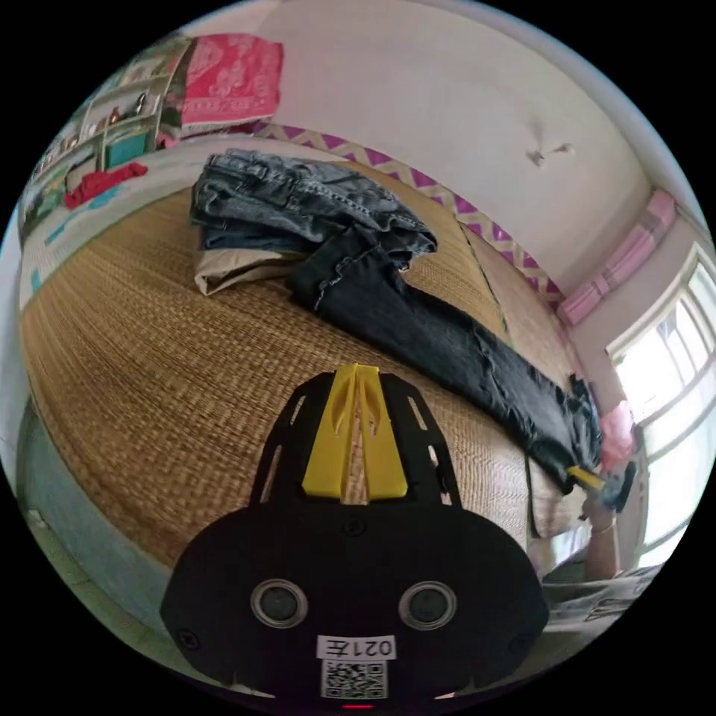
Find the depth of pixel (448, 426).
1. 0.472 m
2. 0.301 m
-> 2.
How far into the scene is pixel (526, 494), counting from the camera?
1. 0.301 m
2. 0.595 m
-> 1.
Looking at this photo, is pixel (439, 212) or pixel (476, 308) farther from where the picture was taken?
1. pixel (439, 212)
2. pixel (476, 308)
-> 1.
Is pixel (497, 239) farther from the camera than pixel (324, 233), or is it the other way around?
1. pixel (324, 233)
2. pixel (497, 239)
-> 2.
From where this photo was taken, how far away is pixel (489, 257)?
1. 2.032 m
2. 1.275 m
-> 2.
